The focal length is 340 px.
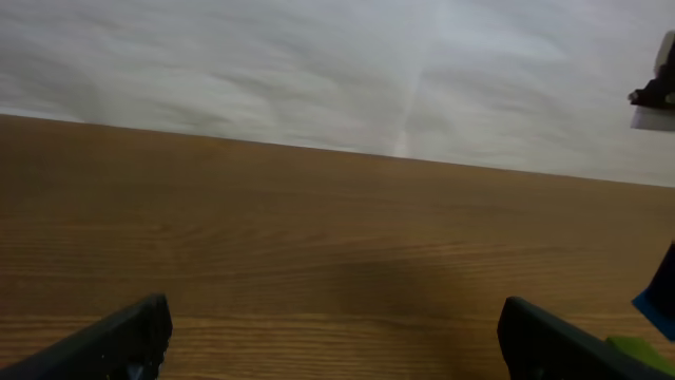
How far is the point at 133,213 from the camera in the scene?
38.9 centimetres

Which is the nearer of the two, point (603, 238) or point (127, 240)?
point (127, 240)

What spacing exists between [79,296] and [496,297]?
408mm

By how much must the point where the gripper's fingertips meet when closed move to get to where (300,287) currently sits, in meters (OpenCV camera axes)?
(-0.031, 0.060, 0.242)

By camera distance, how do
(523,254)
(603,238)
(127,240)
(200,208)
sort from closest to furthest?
1. (127,240)
2. (200,208)
3. (523,254)
4. (603,238)

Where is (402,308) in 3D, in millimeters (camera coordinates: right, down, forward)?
(71, 117, 339)

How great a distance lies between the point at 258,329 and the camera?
290mm

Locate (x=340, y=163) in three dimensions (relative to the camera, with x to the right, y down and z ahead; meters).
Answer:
(0.015, -0.049, 0.608)

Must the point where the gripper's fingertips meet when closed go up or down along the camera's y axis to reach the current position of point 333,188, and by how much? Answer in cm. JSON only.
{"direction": "up", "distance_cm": 3.9}

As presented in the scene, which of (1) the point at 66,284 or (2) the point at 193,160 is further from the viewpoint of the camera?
(2) the point at 193,160

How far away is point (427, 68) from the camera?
1.961 feet

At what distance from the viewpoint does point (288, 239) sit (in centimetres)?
40.2

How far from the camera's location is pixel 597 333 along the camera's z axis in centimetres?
35.7

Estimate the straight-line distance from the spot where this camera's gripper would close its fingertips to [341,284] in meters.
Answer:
0.263

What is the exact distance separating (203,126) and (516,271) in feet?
1.756

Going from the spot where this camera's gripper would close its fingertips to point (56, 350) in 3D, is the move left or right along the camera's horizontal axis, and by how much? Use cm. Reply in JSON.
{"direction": "left", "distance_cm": 5.4}

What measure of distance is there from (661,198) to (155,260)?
0.995m

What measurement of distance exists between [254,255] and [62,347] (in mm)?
303

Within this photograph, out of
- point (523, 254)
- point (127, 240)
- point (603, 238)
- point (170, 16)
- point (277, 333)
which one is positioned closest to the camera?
point (277, 333)

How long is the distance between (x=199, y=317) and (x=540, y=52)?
68.2 centimetres

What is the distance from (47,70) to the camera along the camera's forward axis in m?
0.519

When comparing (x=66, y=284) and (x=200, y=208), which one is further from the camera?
(x=200, y=208)

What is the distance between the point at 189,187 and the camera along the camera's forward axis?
0.455 meters

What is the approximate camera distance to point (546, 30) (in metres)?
0.588

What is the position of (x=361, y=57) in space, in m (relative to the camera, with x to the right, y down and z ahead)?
(0.050, -0.224, 0.574)

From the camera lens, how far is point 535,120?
2.231 ft
